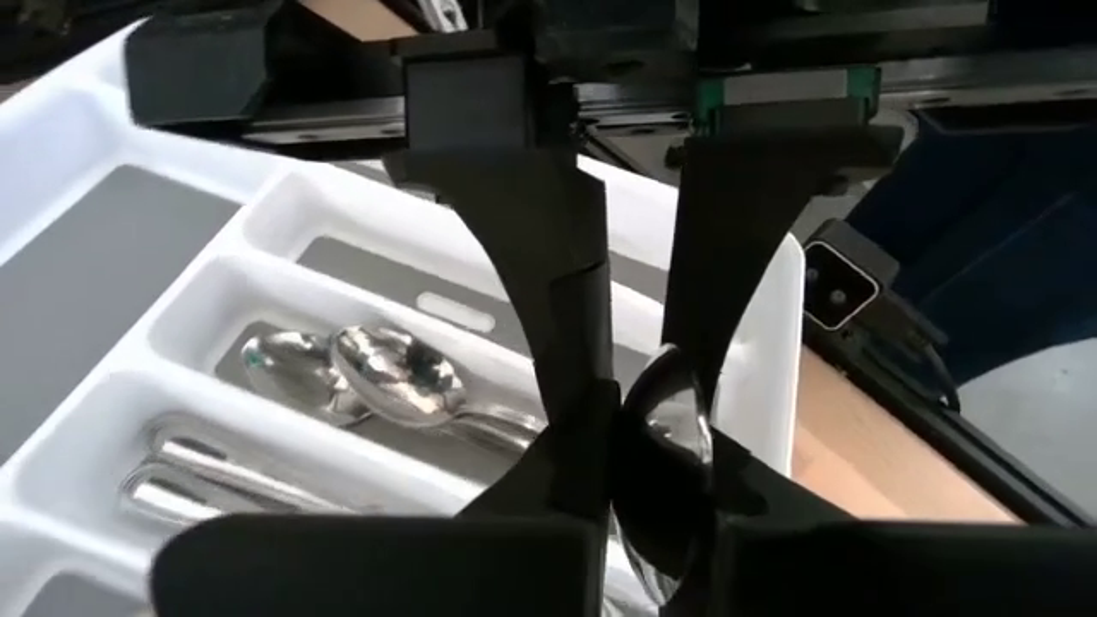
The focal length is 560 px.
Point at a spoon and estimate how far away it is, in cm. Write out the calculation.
Position in the image: (401, 376)
Opposite edges: (411, 426), (449, 362)
Size in pixels = √((449 − 411)² + (426 − 362)²) = 74 px
Physical size ≈ 3.3 cm
Distance = focal length × physical size / size in pixels = 560 × 3.3 / 74 = 25.0 cm
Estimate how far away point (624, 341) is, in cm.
29.9
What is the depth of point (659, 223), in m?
0.313
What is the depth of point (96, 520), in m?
0.208
